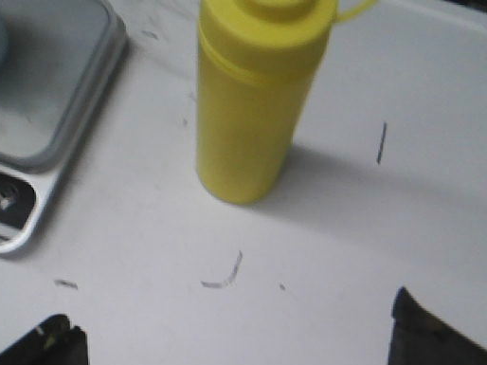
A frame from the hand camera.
Query: Looking at this frame, how far are the fingertips from the scale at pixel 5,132?
Result: About 26.3 cm from the scale.
Query: Alignment to the bottle at pixel 261,47, two components please: lateral and vertical.
Result: It needs 1.1 cm to the right and 6.8 cm up.
Query: fingertips to the bottle at pixel 261,47, forward component along the approach axis only?
Result: Approx. 11.7 cm.
